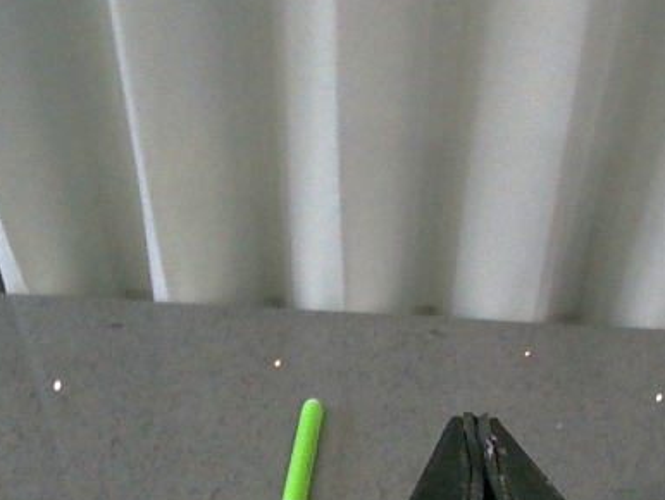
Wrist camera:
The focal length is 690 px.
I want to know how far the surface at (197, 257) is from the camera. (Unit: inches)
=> 25.1 in, roughly.
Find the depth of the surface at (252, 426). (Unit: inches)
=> 19.7 in.
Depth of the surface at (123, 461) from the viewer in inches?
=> The depth is 18.8 in.
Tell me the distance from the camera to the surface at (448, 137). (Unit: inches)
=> Around 22.2 in.
